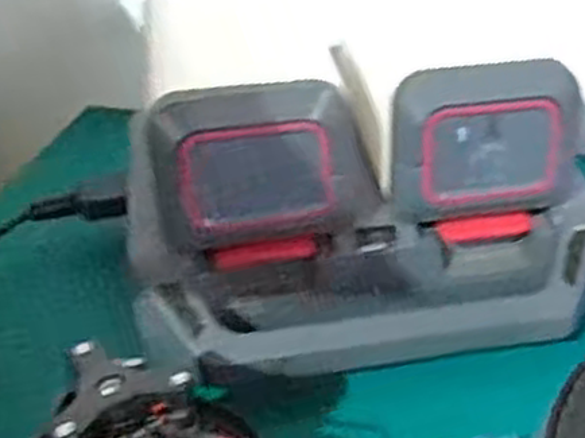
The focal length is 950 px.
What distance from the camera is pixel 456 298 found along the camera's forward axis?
1.833 feet

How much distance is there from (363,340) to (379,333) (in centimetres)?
1.1

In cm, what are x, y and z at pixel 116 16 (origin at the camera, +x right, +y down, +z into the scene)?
(-15.0, -17.4, 85.8)

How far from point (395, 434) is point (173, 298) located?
0.146 m

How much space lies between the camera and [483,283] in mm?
560

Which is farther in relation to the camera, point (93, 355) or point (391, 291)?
point (391, 291)

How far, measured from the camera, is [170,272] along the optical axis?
1.776 ft

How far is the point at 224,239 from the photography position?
538mm

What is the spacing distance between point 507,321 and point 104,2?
490 millimetres

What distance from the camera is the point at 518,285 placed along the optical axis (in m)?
0.556

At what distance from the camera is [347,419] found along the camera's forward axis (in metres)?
0.530

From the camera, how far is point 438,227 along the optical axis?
1.860ft

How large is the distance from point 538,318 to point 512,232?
5.4cm

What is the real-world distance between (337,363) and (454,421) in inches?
2.95

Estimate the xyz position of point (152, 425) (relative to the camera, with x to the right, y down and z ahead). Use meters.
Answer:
(-0.057, 0.085, 0.395)

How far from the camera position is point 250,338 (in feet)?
1.742

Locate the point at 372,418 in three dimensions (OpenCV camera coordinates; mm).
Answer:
(45, 114, 532)

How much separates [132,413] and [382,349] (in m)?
0.187

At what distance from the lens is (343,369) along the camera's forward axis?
0.540 meters

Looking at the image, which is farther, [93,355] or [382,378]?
[382,378]
